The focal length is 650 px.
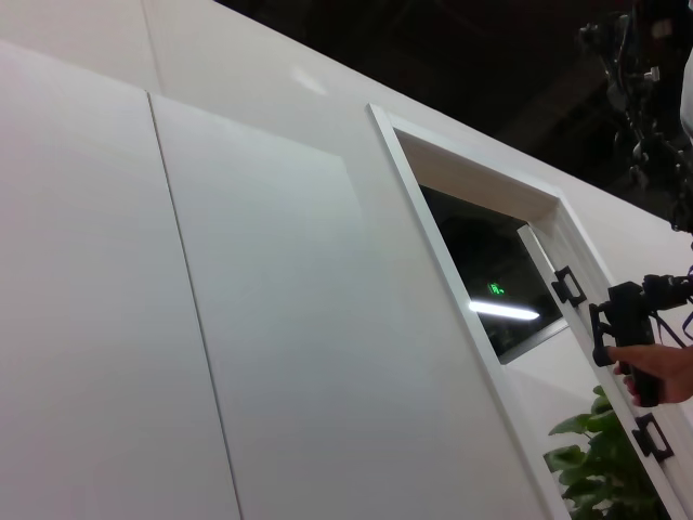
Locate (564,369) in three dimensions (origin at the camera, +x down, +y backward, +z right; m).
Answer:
(0.617, -3.745, 1.197)

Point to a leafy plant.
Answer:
(605, 466)

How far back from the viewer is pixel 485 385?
4.165 ft

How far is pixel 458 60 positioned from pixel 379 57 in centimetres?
48.4

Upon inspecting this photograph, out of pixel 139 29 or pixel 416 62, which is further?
pixel 416 62

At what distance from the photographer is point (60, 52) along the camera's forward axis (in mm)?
911

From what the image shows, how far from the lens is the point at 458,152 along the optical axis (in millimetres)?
1857

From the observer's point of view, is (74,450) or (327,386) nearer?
(74,450)

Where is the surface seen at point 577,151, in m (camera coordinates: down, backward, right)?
(-0.790, -4.726, 1.602)

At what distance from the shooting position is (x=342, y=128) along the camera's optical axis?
1.42m

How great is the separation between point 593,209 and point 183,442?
7.143 feet

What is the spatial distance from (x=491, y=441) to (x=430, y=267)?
0.37 metres

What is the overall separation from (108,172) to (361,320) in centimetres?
45.2

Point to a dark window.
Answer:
(488, 282)

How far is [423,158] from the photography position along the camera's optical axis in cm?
180.2

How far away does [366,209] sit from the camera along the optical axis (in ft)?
4.26

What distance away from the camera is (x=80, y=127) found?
85.1 centimetres

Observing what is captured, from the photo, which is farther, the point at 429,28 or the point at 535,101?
the point at 535,101

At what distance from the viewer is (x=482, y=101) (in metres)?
3.97
